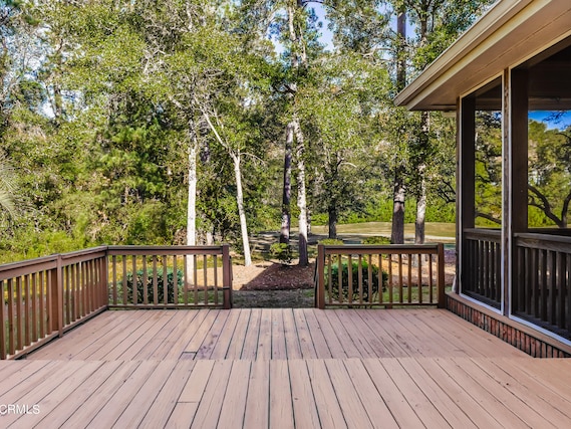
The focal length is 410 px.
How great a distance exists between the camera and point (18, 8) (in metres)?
11.9

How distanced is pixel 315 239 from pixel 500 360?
15.0m

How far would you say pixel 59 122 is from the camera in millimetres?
11505

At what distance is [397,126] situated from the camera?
9.18 metres

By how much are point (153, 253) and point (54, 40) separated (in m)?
10.5

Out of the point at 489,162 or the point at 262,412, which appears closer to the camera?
the point at 262,412

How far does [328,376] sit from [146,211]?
986 centimetres

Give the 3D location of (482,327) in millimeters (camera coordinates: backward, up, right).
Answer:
(-4138, -1107, 1935)

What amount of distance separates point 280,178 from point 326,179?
15.9 ft

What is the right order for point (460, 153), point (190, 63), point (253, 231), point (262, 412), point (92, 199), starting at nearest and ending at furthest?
point (262, 412)
point (460, 153)
point (190, 63)
point (92, 199)
point (253, 231)

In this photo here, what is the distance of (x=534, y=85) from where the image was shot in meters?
5.19

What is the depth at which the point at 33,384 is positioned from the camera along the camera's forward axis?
234 centimetres

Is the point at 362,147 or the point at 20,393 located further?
the point at 362,147

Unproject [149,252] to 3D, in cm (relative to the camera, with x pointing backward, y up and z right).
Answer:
(-495, -46, -166)

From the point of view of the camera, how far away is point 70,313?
4.03 meters

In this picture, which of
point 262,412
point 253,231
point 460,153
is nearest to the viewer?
point 262,412

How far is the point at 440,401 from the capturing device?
2.17m

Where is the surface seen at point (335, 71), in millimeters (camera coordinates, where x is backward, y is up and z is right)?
(-9759, 3353, 1176)

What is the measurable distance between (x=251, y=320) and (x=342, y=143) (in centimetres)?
588

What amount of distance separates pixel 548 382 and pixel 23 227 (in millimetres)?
11326

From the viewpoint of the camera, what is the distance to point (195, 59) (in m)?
9.35

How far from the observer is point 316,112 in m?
9.30

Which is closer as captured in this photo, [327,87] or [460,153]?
[460,153]
